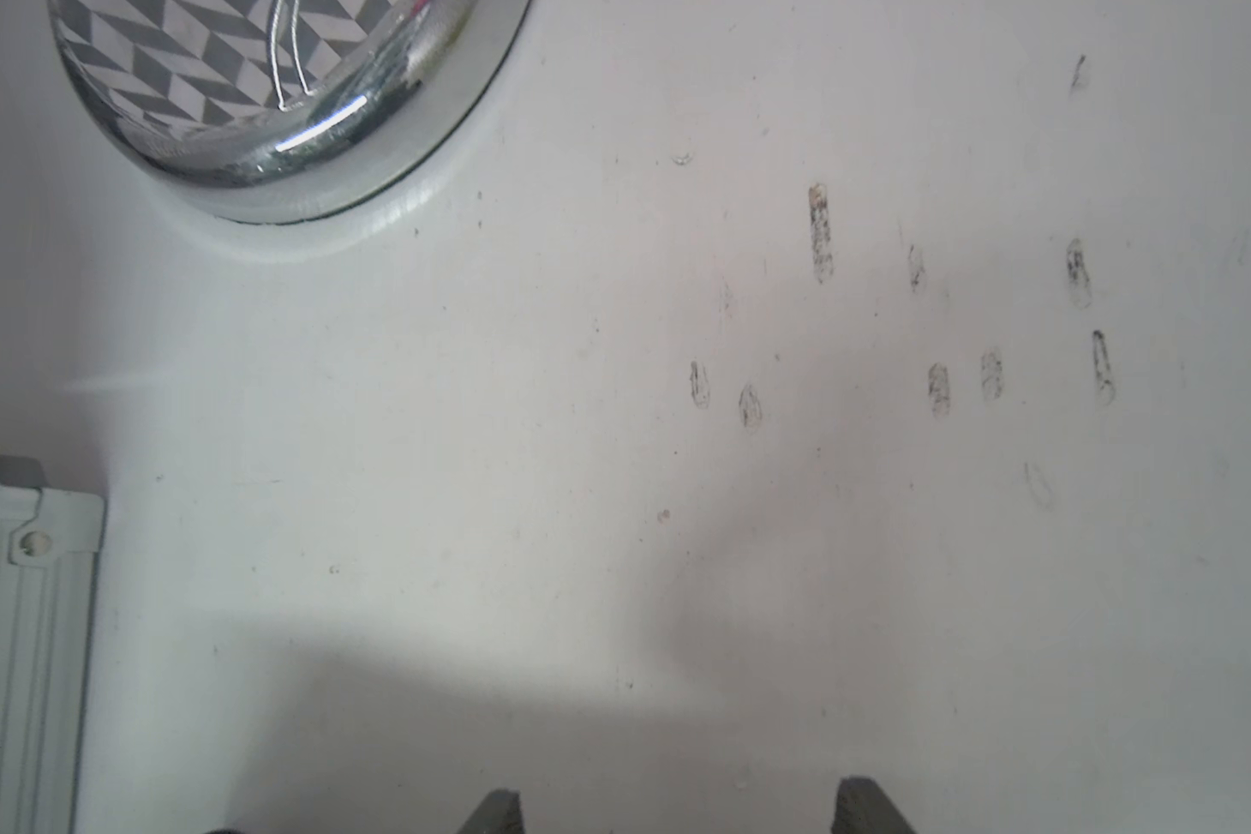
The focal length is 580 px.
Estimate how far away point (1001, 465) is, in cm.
11.8
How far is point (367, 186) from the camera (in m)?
0.15
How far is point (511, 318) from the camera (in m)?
0.14
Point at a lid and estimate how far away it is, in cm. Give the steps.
Pixel: (278, 30)
Endpoints: (74, 86), (485, 86)
Apparent size = 485 - 74 = 411 px
True size ≈ 11.5 cm
Distance = focal length × true size / apparent size = 580 × 11.5 / 411 = 16.2 cm
